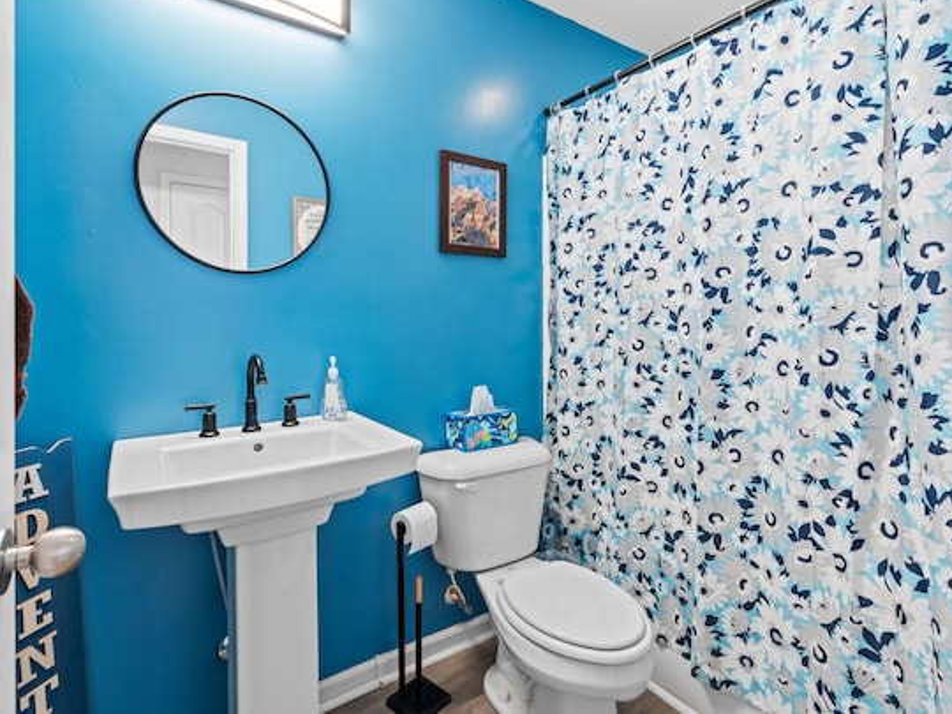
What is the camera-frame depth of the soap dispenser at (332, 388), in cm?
152.8
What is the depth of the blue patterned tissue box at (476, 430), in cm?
178.7
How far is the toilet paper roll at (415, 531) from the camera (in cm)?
151.4
